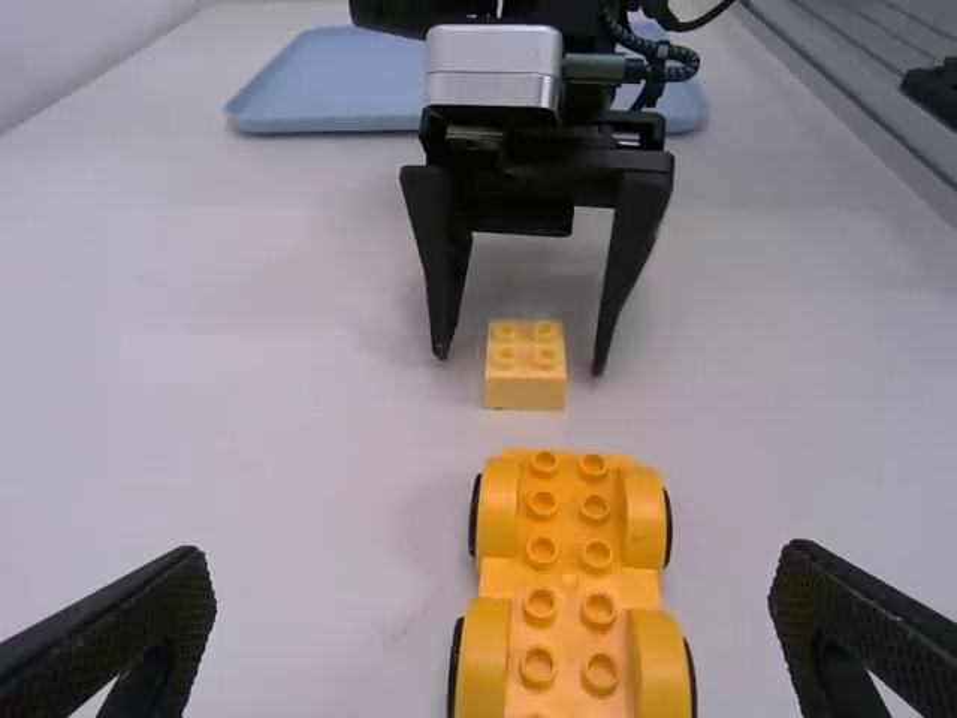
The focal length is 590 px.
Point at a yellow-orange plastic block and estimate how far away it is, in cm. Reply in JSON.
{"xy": [527, 377], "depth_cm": 23.1}
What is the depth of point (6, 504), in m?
0.212
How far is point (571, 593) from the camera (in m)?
0.163
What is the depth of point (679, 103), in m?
0.468
